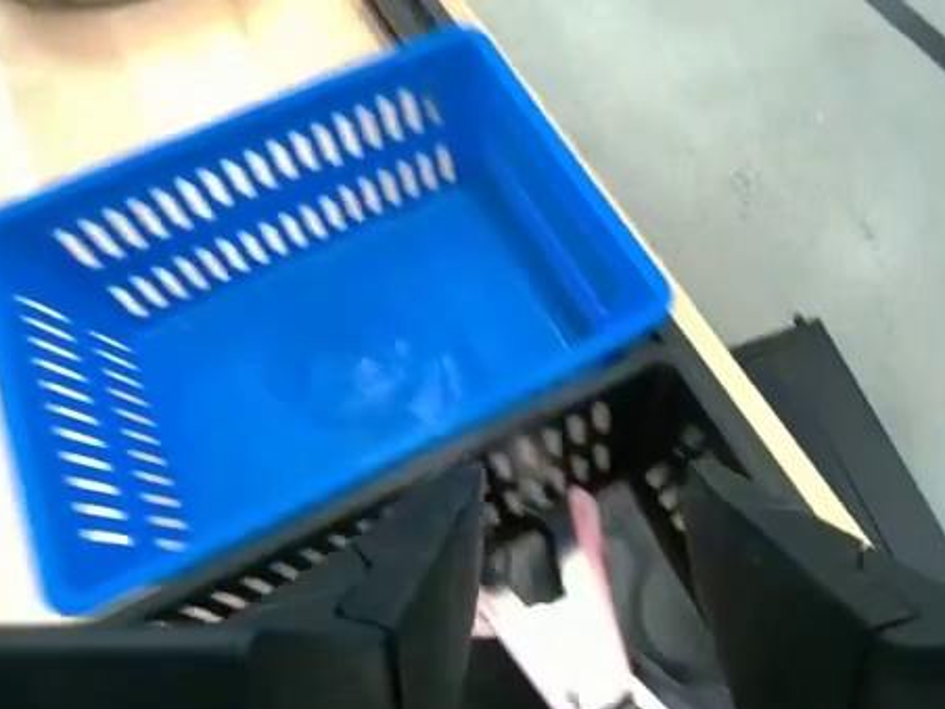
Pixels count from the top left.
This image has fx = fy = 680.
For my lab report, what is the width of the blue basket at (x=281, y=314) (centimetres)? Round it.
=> 15 cm
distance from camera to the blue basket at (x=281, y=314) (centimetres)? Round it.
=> 22 cm
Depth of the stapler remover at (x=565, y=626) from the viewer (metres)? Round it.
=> 0.18 m
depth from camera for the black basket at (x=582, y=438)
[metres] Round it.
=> 0.17 m
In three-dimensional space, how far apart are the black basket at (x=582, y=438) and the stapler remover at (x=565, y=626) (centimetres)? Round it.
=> 5 cm
